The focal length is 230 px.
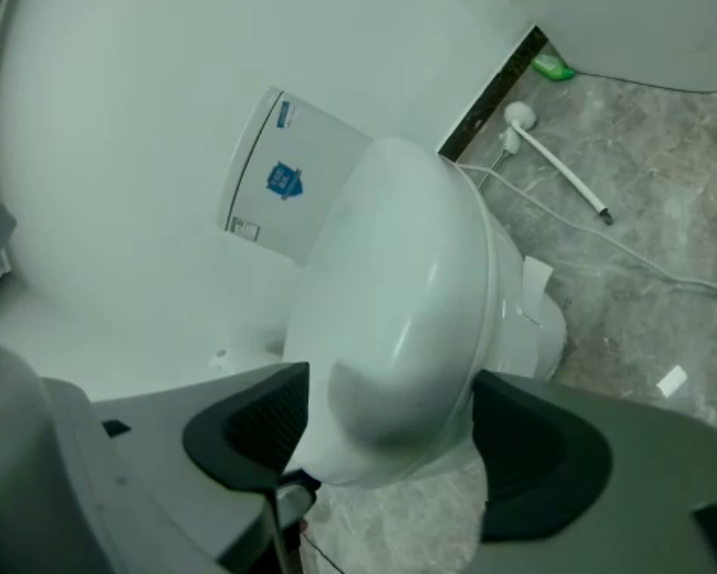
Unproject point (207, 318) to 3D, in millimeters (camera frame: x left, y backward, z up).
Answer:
(868, -1235, -190)

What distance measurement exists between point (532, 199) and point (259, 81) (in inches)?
36.61

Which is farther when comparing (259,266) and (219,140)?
(259,266)

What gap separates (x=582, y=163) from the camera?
0.375 meters

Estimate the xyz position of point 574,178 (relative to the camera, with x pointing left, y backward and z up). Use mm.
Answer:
(-539, -387, 265)

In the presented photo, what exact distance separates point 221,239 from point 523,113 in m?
1.242

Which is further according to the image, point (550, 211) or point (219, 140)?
point (219, 140)

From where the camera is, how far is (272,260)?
3.422 ft

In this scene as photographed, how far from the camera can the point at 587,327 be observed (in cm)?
33.5

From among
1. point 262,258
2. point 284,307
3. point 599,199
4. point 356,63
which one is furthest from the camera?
point 284,307

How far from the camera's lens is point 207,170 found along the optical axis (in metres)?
0.741

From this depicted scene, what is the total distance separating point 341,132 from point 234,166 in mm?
223

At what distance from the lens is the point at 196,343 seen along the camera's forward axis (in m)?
1.374

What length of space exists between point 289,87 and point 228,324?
1221 mm

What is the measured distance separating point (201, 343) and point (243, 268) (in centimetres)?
73.9

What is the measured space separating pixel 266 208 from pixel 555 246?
67.7cm

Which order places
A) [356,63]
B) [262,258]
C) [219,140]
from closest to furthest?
1. [356,63]
2. [219,140]
3. [262,258]

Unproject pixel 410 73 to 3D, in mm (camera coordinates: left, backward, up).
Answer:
(-158, -581, 729)

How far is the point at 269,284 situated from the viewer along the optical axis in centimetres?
113.3

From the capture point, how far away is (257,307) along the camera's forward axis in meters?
1.222

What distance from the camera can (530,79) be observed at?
526 millimetres

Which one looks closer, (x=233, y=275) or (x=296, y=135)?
(x=296, y=135)

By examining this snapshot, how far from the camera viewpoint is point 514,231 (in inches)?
21.13
